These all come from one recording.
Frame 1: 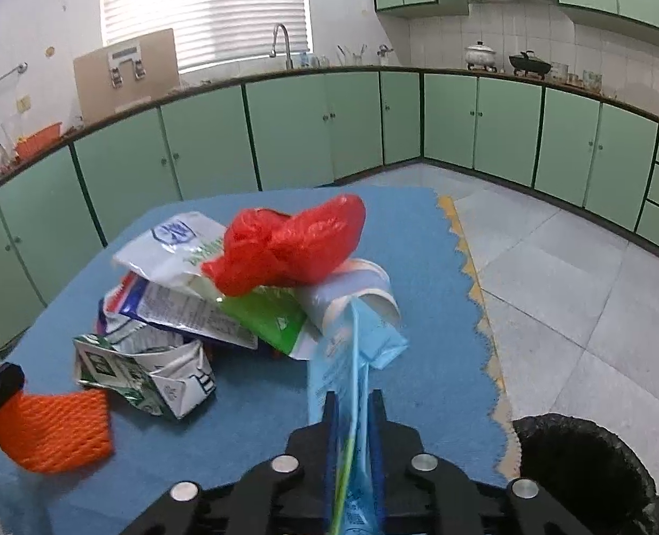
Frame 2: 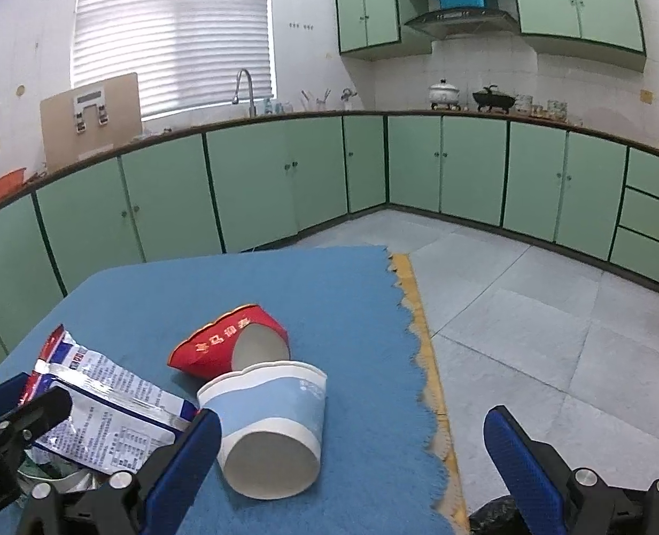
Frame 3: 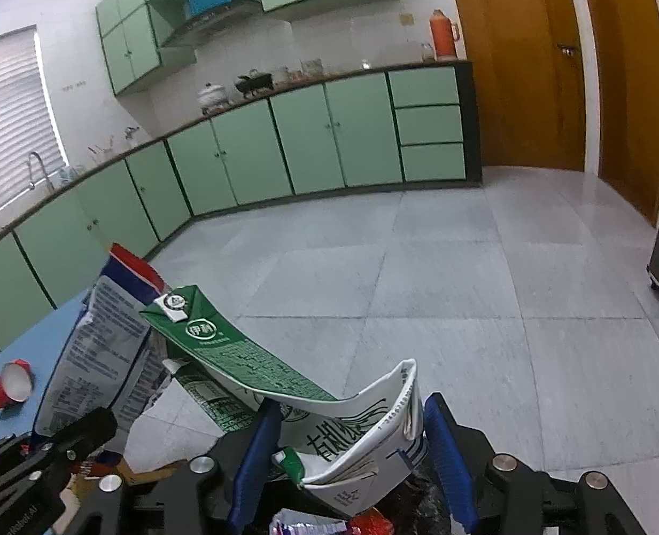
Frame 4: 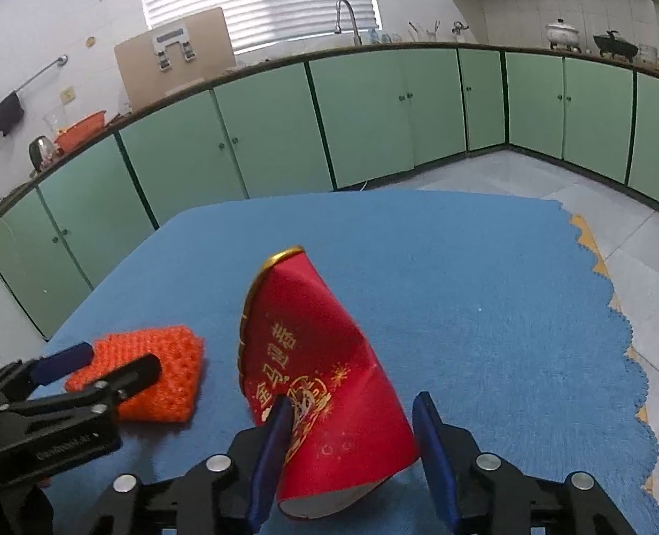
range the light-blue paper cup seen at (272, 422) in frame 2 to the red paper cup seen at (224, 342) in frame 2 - 8.5 cm
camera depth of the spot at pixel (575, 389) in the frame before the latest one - 60.3 cm
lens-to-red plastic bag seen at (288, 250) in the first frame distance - 20.5 cm
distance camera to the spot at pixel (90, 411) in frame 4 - 9.7 cm
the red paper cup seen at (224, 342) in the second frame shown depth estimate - 20.8 cm
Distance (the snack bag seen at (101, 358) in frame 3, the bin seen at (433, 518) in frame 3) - 33.1 cm
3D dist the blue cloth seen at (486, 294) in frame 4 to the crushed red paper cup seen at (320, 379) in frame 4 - 14.2 cm
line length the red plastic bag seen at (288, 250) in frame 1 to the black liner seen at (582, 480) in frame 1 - 51.6 cm
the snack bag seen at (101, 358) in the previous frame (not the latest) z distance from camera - 13.6 cm
